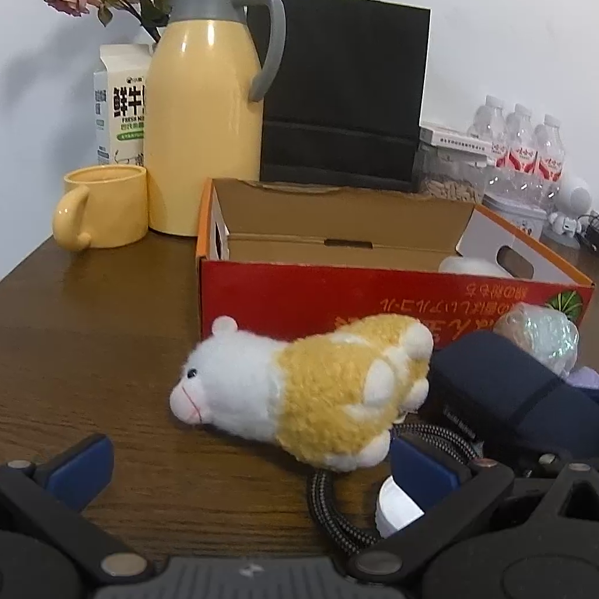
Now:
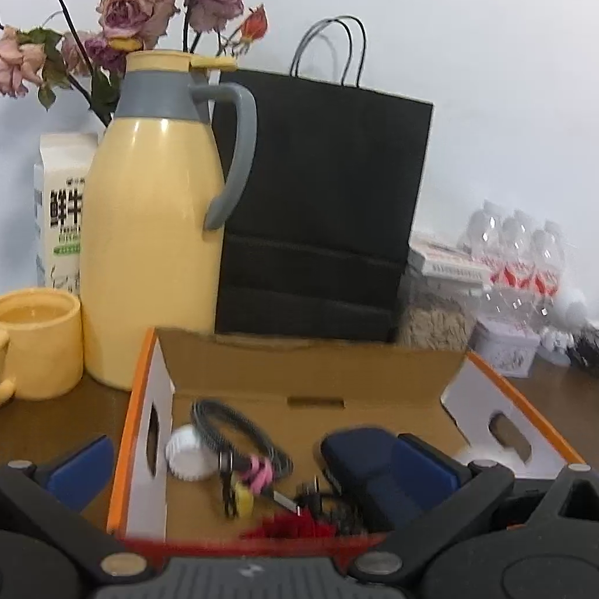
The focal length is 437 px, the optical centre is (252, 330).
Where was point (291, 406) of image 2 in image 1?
[328, 245]
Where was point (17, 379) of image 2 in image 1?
[92, 231]
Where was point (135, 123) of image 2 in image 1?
[186, 25]
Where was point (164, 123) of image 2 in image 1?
[210, 23]
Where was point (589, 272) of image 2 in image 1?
[593, 166]
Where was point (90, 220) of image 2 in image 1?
[152, 102]
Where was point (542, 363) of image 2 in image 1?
[553, 244]
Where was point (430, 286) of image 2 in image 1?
[440, 157]
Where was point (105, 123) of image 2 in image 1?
[154, 34]
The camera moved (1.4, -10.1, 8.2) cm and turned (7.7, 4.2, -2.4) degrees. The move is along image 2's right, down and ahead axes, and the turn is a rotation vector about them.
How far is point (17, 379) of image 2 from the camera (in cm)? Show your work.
Match in image 1: (92, 231)
Lens distortion: too large to triangulate
Estimated depth: about 35.6 cm
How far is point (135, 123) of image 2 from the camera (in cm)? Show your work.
Match in image 1: (186, 25)
Lens distortion: too large to triangulate
Estimated depth: about 33.3 cm
